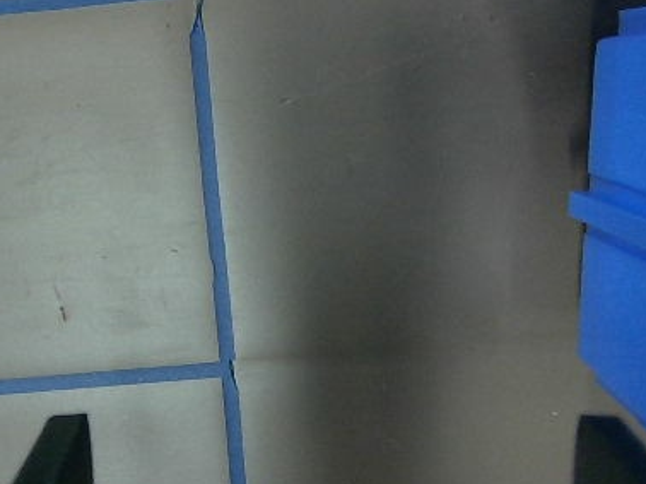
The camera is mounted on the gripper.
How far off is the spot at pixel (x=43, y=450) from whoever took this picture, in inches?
5.0 inches.
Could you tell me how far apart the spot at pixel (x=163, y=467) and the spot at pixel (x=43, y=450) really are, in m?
0.400 metres.
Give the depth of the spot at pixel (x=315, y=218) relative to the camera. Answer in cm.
48.4 centimetres.
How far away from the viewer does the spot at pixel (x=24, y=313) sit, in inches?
19.2 inches.
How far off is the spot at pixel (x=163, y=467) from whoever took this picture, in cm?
50.7 centimetres.
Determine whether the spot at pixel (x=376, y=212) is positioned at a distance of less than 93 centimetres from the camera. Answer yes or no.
Yes.
